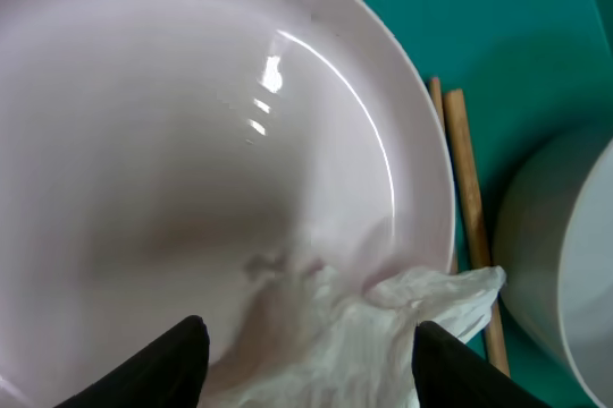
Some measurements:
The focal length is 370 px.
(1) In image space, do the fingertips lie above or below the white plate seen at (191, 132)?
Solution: Below
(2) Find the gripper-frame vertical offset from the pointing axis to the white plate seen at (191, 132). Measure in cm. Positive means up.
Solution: 3.9
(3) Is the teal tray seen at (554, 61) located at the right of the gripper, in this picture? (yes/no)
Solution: Yes
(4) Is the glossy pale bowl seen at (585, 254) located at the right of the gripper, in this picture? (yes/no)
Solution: Yes
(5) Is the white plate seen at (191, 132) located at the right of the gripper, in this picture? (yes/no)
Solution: No
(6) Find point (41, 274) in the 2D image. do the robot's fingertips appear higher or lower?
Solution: Lower
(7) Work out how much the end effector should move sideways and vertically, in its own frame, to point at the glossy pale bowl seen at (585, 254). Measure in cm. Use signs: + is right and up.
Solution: 12.4, -2.1
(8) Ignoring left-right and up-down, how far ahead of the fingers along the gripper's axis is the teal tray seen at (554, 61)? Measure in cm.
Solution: 9.3
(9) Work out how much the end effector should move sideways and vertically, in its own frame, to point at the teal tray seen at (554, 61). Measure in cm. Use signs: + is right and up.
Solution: 10.2, 5.9
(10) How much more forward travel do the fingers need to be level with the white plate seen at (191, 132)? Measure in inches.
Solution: 2.1
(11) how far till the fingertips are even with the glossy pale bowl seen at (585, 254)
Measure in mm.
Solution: 68
